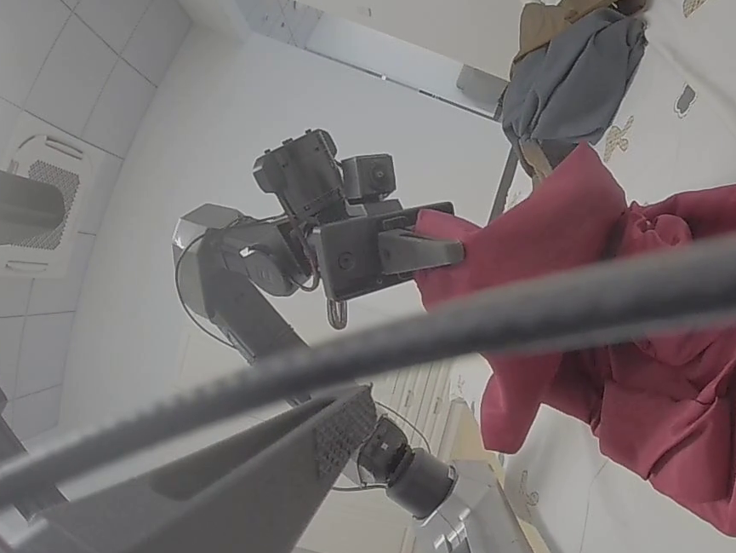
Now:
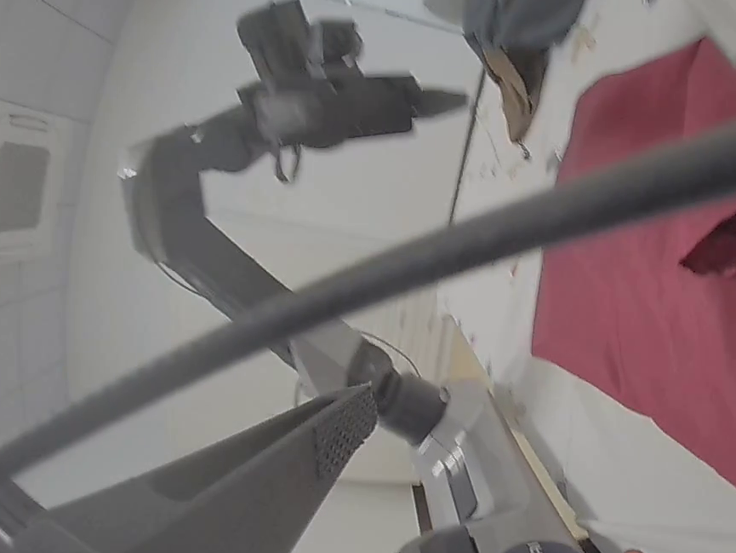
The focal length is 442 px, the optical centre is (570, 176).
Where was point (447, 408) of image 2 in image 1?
[454, 487]
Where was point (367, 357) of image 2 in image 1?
[382, 429]
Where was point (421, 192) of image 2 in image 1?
hidden
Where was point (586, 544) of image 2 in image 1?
out of view
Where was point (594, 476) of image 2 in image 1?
out of view
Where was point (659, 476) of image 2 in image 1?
out of view
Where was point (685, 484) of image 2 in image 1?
out of view
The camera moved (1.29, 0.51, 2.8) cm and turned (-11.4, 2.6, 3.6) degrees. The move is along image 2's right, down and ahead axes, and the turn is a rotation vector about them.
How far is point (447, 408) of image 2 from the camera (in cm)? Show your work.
Match in image 1: (454, 487)
Lens distortion: too large to triangulate
Depth by eye ≈ 54.3 cm
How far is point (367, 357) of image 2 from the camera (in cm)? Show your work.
Match in image 1: (382, 429)
Lens distortion: too large to triangulate
Depth by eye ≈ 50.2 cm
